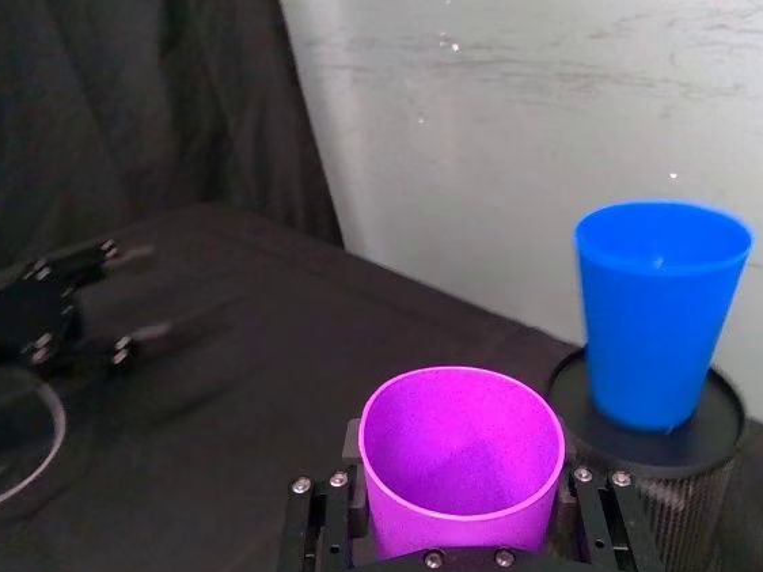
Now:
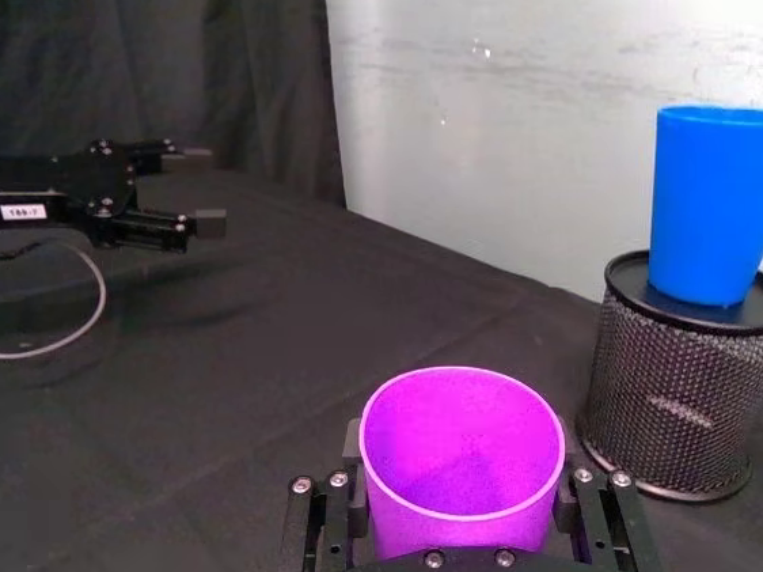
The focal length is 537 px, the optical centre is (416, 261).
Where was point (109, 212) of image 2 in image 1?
[46, 353]
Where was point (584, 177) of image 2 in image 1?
[570, 170]
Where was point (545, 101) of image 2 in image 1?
[520, 94]
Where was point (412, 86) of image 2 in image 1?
[385, 85]
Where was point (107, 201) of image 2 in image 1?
[44, 340]
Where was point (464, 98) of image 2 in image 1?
[439, 95]
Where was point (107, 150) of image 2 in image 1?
[44, 270]
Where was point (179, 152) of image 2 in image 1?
[121, 255]
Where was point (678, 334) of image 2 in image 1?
hidden
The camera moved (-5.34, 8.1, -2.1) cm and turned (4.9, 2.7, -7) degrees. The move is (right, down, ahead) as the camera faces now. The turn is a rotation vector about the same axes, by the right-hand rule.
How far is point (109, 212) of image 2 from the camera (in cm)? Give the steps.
Same point in image 1: (46, 353)
Lens distortion: small
With the camera's turn undone = (46, 353) rotated by (-4.9, -2.7, 7) degrees = (-11, 355)
Shift in y = 355 - 212 = 143 px
Pixels from centre = 355 - 261 = 94 px
Depth = (focal length * move down - pixels from centre * move ahead) / shift = (537 * 8.1 - 94 * (-2.1)) / 143 = (4349.7 - (-197.4)) / 143 = 4547.1 / 143 = 31.8 cm
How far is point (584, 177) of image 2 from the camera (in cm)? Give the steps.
Same point in image 1: (570, 170)
Lens distortion: small
With the camera's turn undone = (570, 170) rotated by (-4.9, -2.7, 7) degrees = (549, 235)
Shift in y = 235 - 177 = 58 px
Pixels from centre = 235 - 261 = -26 px
Depth = (focal length * move down - pixels from centre * move ahead) / shift = (537 * 8.1 - (-26) * (-2.1)) / 58 = (4349.7 - 54.6) / 58 = 4295.1 / 58 = 74.1 cm
